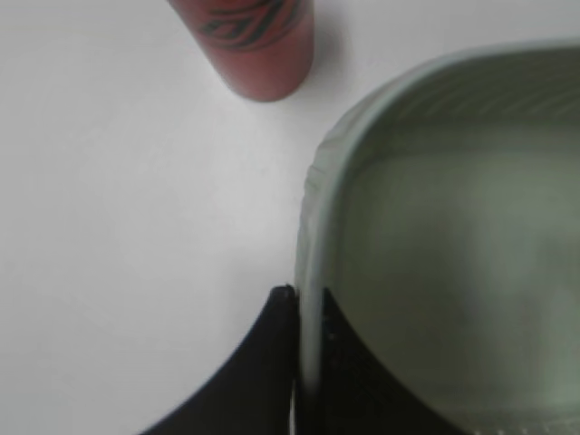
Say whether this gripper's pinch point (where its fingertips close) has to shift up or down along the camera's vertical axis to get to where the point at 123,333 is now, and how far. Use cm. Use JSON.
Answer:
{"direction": "down", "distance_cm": 4.0}

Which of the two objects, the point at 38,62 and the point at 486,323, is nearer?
the point at 486,323

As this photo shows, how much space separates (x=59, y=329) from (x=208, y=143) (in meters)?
0.135

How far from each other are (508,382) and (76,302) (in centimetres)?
22.2

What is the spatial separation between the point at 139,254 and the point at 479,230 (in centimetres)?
17.8

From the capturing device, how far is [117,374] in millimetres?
251

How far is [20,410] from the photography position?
0.254m

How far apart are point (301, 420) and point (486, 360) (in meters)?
0.118

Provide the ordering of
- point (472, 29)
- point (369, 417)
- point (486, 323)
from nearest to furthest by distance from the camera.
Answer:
point (369, 417) < point (486, 323) < point (472, 29)

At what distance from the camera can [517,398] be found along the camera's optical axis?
0.606 ft

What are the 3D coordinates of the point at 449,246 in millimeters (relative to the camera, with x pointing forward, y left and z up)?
(181, -64, -17)

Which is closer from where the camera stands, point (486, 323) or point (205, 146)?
point (486, 323)

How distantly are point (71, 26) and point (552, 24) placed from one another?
10.49 inches

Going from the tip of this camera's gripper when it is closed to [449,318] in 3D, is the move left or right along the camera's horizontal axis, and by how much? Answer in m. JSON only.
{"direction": "right", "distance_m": 0.062}

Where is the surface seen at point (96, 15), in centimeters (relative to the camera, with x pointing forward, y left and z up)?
(25.5, 11.1, 10.7)

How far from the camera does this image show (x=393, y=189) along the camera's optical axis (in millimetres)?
176

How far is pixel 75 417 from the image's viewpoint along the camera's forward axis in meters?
0.252

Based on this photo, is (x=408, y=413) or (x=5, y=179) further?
(x=5, y=179)

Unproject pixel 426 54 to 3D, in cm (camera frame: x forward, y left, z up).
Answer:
(24.5, -7.3, 8.2)

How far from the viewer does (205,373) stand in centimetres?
24.9

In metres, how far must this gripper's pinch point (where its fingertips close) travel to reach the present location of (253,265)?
0.131

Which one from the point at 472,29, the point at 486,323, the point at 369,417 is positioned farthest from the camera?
the point at 472,29

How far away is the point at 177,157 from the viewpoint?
0.252 m

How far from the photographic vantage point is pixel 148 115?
0.829ft

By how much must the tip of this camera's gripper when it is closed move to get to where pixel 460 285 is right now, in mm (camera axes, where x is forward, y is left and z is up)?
(63, -67, 0)

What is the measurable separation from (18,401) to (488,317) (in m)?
0.255

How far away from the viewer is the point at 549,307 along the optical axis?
7.58 inches
